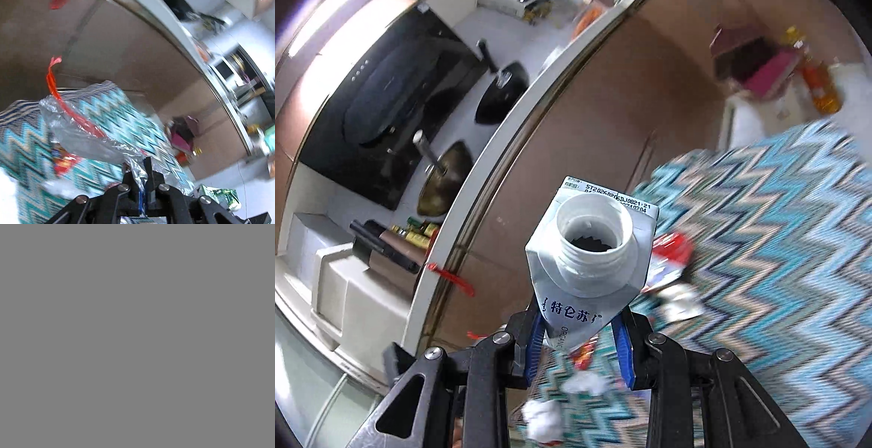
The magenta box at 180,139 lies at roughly 1029 mm from the camera.
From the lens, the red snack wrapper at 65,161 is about 227 mm away.
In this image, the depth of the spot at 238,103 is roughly 1274 mm.
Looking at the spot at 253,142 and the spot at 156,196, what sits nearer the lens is the spot at 156,196.
